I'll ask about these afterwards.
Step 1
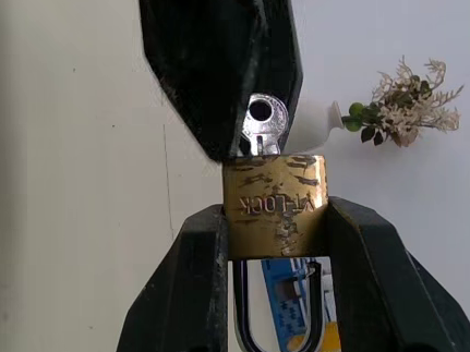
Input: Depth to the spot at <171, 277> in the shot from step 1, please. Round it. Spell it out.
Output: Seven centimetres.
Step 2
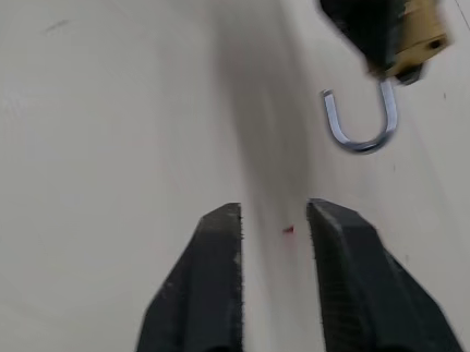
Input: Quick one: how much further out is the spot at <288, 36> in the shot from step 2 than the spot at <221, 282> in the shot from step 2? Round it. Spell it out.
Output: Twenty-one centimetres.
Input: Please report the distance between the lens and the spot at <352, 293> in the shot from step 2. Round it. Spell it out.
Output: Seven centimetres.
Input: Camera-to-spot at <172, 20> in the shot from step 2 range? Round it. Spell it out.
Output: Twenty-four centimetres.
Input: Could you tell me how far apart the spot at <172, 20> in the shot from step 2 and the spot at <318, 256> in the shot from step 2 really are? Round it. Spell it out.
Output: Twenty centimetres.
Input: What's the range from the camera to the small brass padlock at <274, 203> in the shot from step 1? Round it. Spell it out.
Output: Nine centimetres.
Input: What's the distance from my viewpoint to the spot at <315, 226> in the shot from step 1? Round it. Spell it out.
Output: Nine centimetres.
